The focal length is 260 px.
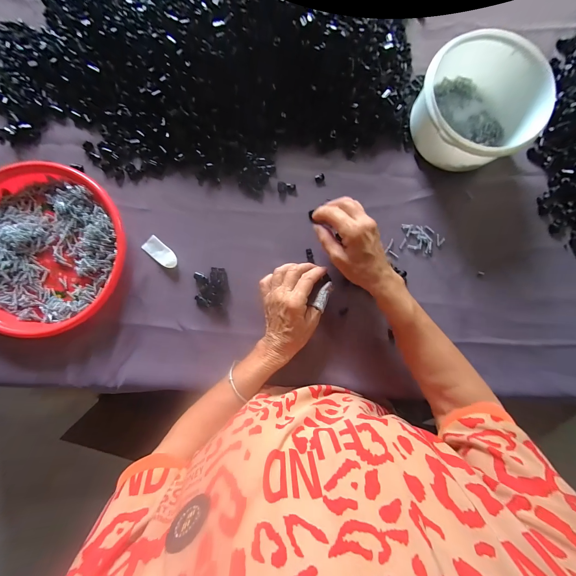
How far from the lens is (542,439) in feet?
3.24

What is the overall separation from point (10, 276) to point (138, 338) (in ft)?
0.67

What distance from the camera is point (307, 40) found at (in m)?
0.34

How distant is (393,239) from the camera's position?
1.277 feet

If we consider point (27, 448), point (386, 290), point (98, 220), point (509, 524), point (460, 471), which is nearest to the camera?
point (509, 524)

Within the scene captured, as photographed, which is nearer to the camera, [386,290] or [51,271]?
[386,290]

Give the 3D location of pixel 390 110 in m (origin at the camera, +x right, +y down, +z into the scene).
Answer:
(0.151, -0.262, 0.378)

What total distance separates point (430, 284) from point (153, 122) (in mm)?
475

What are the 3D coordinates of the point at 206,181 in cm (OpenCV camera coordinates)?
(-12.4, -16.1, 38.8)

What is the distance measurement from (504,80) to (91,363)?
2.371 feet

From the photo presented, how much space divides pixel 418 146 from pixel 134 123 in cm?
42.6

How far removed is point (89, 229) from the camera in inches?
14.50

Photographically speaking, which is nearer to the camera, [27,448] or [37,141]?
[37,141]

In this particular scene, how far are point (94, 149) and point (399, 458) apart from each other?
1.793 ft

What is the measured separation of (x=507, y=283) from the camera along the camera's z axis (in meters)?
0.39

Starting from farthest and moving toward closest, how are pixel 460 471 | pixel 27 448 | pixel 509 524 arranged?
pixel 27 448 > pixel 460 471 > pixel 509 524

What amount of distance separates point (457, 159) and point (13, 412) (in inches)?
57.62

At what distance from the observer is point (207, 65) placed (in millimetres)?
339

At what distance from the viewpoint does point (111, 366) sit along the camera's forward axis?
372 millimetres

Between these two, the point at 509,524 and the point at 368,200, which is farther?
the point at 368,200

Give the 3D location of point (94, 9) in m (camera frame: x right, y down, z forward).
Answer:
(-0.267, -0.383, 0.353)

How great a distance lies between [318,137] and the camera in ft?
1.28

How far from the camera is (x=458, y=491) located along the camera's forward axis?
0.610 ft
